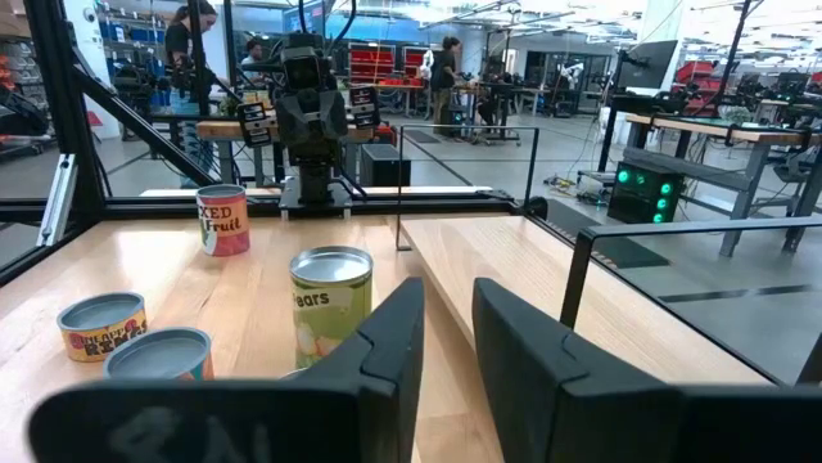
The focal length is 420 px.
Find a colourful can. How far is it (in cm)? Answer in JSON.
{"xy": [221, 198], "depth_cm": 54.1}
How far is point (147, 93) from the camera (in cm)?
180.1
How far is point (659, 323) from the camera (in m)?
0.369
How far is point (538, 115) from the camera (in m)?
4.684
